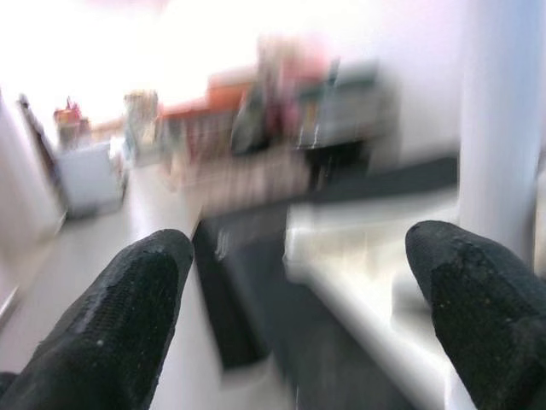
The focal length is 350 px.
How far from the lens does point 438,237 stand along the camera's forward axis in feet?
0.280

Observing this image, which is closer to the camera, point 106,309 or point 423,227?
point 106,309

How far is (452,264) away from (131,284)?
6.7cm

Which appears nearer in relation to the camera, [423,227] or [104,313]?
[104,313]

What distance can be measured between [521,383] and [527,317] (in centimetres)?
1.2

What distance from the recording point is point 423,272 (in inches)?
3.47

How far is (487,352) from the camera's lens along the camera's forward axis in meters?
0.066

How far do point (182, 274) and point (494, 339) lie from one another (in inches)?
2.74

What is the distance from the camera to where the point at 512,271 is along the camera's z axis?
66 mm

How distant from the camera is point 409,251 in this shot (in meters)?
0.100

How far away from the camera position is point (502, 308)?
0.209 ft

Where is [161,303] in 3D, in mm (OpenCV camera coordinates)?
(-25, 21, 75)

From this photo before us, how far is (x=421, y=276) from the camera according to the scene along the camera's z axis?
0.293 ft

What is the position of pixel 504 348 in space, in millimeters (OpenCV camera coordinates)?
(41, 26, 62)

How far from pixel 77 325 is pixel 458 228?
0.087 metres

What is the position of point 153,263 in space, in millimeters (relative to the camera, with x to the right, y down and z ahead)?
(-27, 13, 77)

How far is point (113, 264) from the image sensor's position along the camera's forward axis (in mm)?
80

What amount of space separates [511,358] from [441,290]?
20 millimetres

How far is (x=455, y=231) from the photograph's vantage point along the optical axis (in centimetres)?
8.4

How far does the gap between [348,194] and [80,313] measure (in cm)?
77.6
